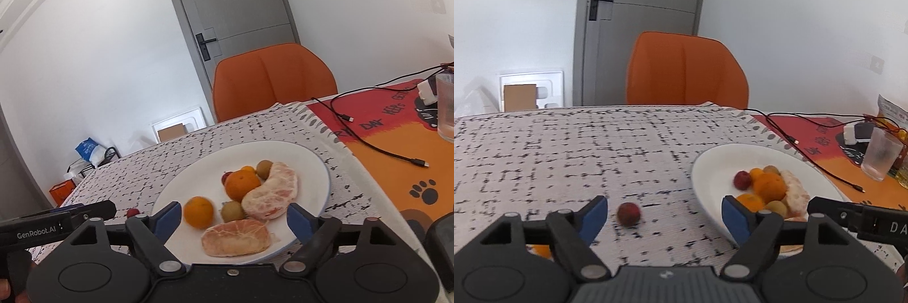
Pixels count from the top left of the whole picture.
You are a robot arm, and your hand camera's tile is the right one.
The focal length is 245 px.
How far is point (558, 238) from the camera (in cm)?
7.4
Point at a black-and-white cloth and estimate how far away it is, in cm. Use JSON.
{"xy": [553, 152], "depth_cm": 32.3}
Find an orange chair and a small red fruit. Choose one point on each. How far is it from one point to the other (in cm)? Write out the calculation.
Orange chair: at (685, 69), depth ≈ 84.1 cm
Small red fruit: at (628, 214), depth ≈ 22.8 cm
Offset in the image plane ≈ 34.1 cm
Depth offset = 84.1 − 22.8 = 61.3 cm
Distance = √(offset in the image plane² + depth offset²) = √(34.1² + 61.3²) = 70.1 cm
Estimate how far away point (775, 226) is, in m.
0.083
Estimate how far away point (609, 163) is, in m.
0.319
